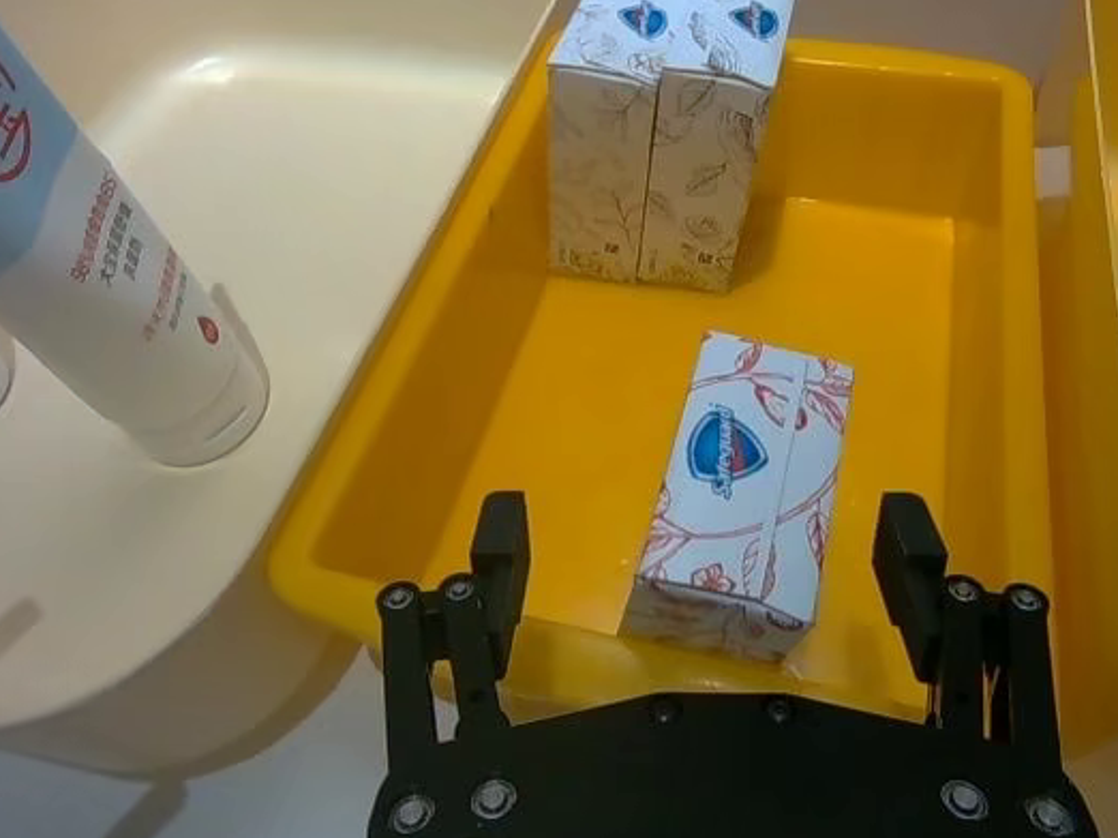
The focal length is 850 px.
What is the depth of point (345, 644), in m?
0.257
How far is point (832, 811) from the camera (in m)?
0.104
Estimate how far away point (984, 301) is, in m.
0.271
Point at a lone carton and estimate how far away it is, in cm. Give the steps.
Location: (746, 483)
Edge pixels: (713, 643), (784, 347)
Apparent span = sqrt((784 - 713)^2 + (643 - 347)^2) = 304 px
Actual span ≈ 6.5 cm
Distance = focal length * actual span / apparent span = 850 * 6.5 / 304 = 18.2 cm
